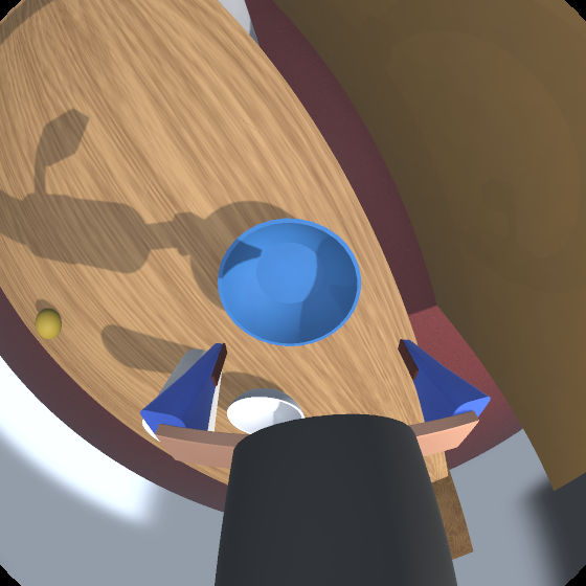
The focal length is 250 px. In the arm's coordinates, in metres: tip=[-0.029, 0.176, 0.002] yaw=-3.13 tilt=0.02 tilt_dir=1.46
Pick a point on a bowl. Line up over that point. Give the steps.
Bowl: pixel (289, 282)
Spot straight below the gripper: (307, 275)
Gap right in the picture ~ -0.015 m
Gap up in the picture ~ -0.006 m
Picture right, in the arm's axes = (cos(yaw), sin(yaw)) = (cos(-3.13), sin(-3.13)) = (-1.000, -0.012)
Picture up, in the arm's axes = (-sin(yaw), cos(yaw)) = (0.012, -1.000)
Move = gap right * picture right + gap up * picture up = -0.015 * (-1.000, -0.012) + (-0.006) * (0.012, -1.000) = (0.015, 0.006) m
Target = tip + move = (-0.029, 0.176) + (0.015, 0.006) = (-0.014, 0.182) m
Distance to move = sqrt(0.015**2 + 0.006**2) = 0.016 m
Already lined up (within 0.02 m)? 0.016 < 0.02, so yes
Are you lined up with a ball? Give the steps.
Ball: pixel (48, 323)
Spot straight below the gripper: (307, 275)
Gap right in the picture ~ -0.328 m
Gap up in the picture ~ -0.043 m
Picture right, in the arm's axes = (cos(yaw), sin(yaw)) = (cos(-3.13), sin(-3.13)) = (-1.000, -0.012)
Picture up, in the arm's axes = (-sin(yaw), cos(yaw)) = (0.012, -1.000)
Move = gap right * picture right + gap up * picture up = -0.328 * (-1.000, -0.012) + (-0.043) * (0.012, -1.000) = (0.327, 0.047) m
Target = tip + move = (-0.029, 0.176) + (0.327, 0.047) = (0.298, 0.223) m
Distance to move = sqrt(0.327**2 + 0.047**2) = 0.330 m
Lined up (within 0.02 m)? 0.330 >= 0.02, so no
